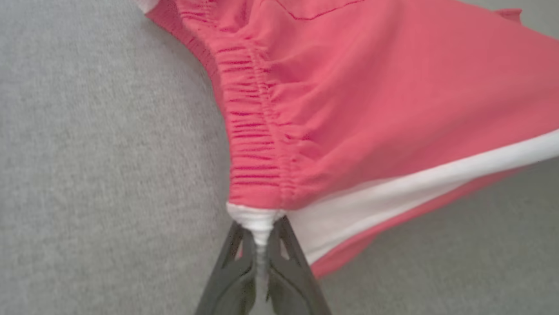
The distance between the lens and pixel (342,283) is 0.136 metres.
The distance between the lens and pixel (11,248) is 0.108 metres.
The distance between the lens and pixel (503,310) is 0.155 metres.
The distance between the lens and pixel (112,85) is 0.161 metres.
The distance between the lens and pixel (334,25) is 0.189 metres.
